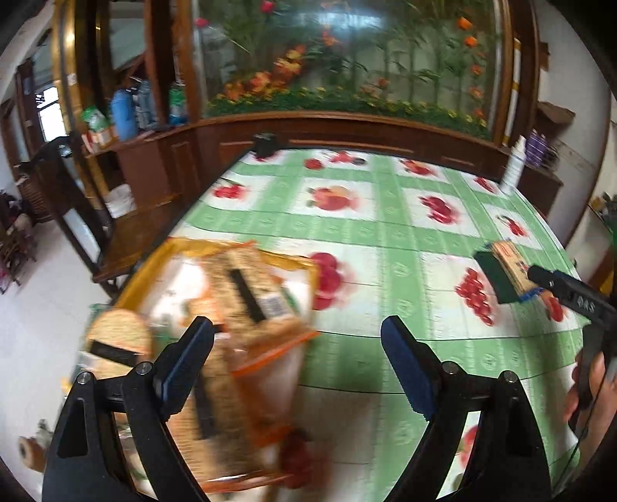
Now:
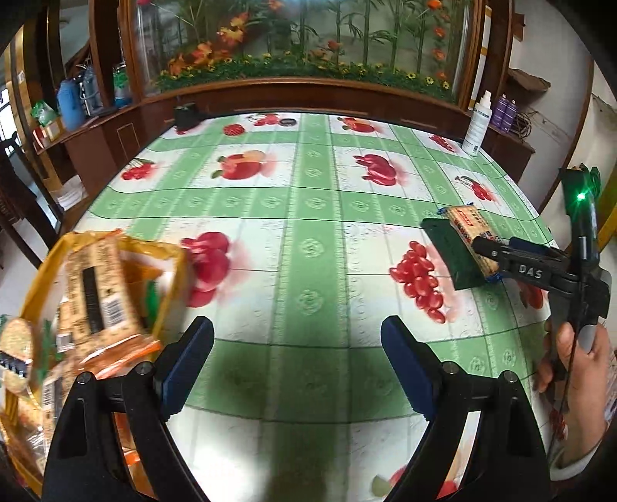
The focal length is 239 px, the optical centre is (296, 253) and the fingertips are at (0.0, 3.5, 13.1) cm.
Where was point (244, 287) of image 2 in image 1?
[356, 296]
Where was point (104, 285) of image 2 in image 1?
[256, 285]
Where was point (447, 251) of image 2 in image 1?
[492, 275]
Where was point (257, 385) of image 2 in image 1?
[373, 367]
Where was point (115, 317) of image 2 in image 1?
[277, 311]
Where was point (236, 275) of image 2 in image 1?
[349, 287]
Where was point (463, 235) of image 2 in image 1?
[503, 264]
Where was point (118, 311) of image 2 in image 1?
[280, 307]
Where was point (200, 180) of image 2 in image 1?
[297, 208]
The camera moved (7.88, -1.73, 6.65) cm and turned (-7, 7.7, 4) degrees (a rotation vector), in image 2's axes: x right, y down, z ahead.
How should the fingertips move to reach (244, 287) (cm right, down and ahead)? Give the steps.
In image 1: (356, 296)
Lens distortion: small
Without the rotation = (356, 296) rotated by (7, -7.7, -4) degrees = (324, 263)
Parallax in x = 324 − 244 = 80 px
Pixels from centre = 324 − 296 = 28 px
Depth = (focal length × move right − pixels from centre × move ahead) ÷ parallax = (239 × 7.88 − 28 × 6.65) ÷ 80 = (1883.32 − 186.2) ÷ 80 = 1697.12 ÷ 80 = 21.2 cm
Right of the camera = (x − centre x) × depth ÷ focal length = (244 − 296) × 21.2 ÷ 239 = -4.6 cm
Down from the camera = (y − centre y) × depth ÷ focal length = (287 − 253) × 21.2 ÷ 239 = 3.0 cm
Offset = (right, down, depth) − fingertips = (-4.6, 3.0, 21.2) − (0.0, 3.5, 13.1) = (-4.6, -0.5, 8.1) cm
Between the fingers? no
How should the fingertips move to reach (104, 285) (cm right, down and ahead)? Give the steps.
In image 1: (256, 285)
Lens distortion: too large to triangulate
Depth by eye ≈ 12.9 cm
Right of the camera ≈ -13.9 cm
Down from the camera ≈ 2.3 cm
Offset = (right, down, depth) − fingertips = (-13.9, 2.3, 12.9) − (0.0, 3.5, 13.1) = (-13.9, -1.2, -0.2) cm
Between the fingers? no
